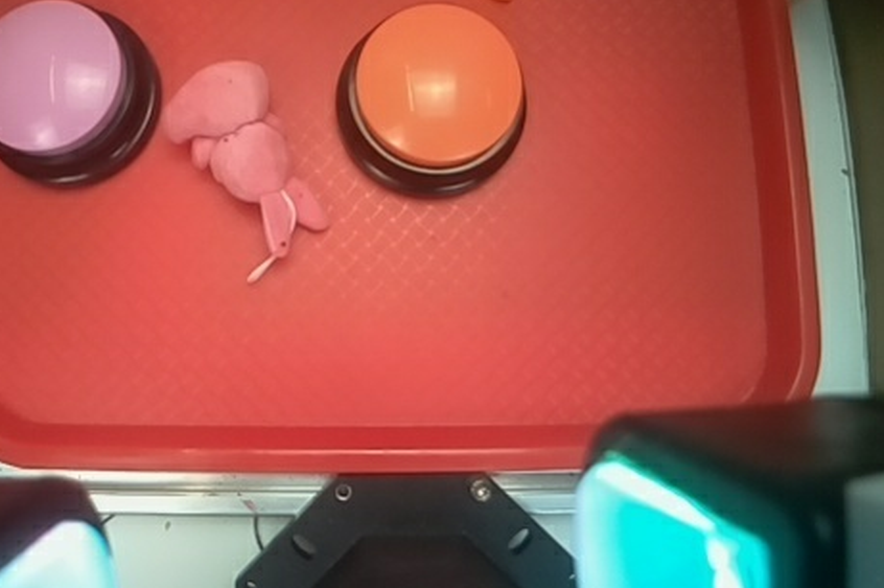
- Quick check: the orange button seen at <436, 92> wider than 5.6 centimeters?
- yes
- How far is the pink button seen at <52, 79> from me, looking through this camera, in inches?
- roughly 10.4 inches
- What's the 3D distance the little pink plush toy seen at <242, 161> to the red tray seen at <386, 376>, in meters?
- roughly 0.113 meters
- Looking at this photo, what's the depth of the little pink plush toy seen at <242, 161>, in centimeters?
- roughly 26.3 centimeters
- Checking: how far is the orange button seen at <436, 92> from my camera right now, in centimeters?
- roughly 26.6 centimeters
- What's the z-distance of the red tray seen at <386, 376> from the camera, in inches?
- roughly 11.2 inches
